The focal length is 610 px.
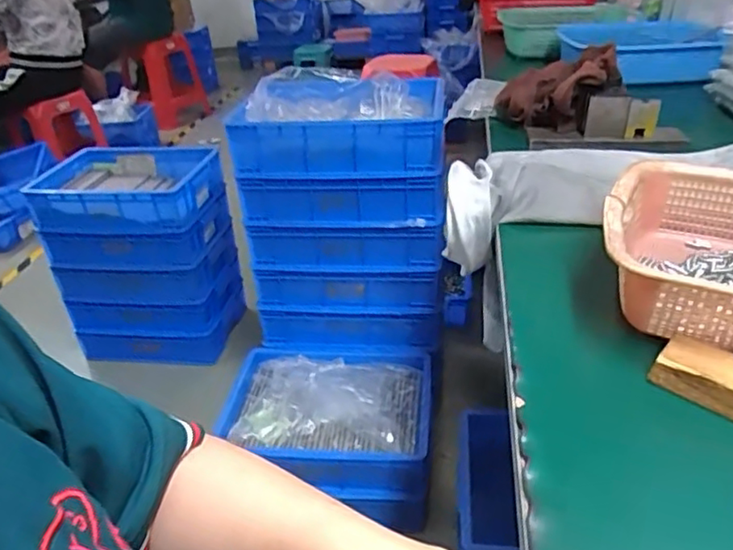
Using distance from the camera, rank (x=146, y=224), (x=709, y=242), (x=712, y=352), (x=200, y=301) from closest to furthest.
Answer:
(x=712, y=352), (x=709, y=242), (x=146, y=224), (x=200, y=301)

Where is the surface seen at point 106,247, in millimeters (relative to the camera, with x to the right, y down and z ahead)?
(-622, -67, 1459)

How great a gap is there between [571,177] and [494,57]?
0.90m

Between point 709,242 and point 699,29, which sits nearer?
point 709,242

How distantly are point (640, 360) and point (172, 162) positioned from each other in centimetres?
139.2

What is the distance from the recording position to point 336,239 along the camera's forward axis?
1.22 meters

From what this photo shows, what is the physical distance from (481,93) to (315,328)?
604 mm

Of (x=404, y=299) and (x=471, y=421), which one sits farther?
(x=404, y=299)

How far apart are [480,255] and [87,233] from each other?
109.4 cm

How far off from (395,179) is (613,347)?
683mm

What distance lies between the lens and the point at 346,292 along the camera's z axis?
127.9cm

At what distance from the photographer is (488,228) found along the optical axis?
2.161ft

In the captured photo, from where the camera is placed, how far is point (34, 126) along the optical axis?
92.09 inches

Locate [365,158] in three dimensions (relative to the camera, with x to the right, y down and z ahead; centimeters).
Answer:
(-0.2, -21.2, 110.9)

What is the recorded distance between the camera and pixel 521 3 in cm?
151.7

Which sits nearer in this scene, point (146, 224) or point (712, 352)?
point (712, 352)

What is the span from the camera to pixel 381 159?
1.11 meters

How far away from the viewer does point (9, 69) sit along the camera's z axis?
7.362ft

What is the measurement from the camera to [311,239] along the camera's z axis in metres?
1.22

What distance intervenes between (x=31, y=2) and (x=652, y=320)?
2.49 meters

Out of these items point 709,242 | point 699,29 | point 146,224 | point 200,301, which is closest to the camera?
point 709,242

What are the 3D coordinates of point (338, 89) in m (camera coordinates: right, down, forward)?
(-0.059, -0.389, 1.279)

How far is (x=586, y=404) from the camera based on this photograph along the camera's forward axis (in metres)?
0.53
